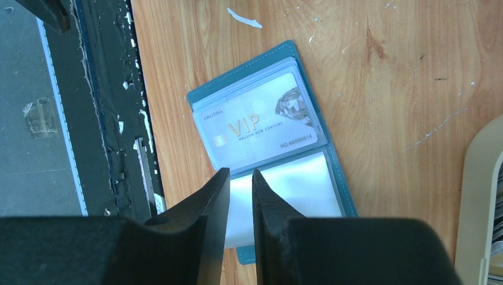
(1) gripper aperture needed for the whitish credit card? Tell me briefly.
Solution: Maybe 5.4 cm.
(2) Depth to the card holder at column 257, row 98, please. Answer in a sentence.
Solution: It's about 19.4 cm away.
